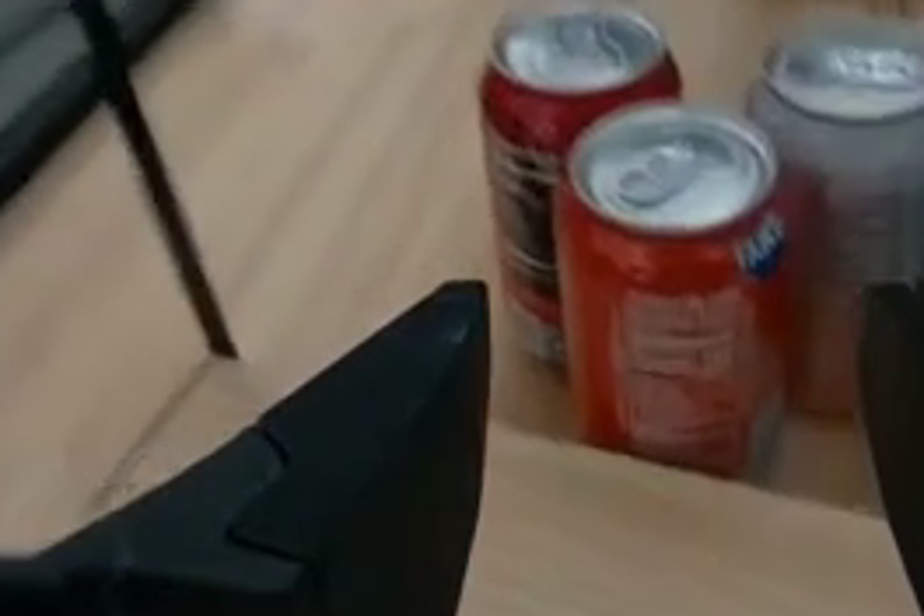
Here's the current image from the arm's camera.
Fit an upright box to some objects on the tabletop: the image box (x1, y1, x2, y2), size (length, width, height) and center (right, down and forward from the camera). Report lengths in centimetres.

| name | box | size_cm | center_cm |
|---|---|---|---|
| red soda can | [560, 105, 802, 476] | [6.1, 5.1, 12.5] | [6.5, 1.2, 32.9] |

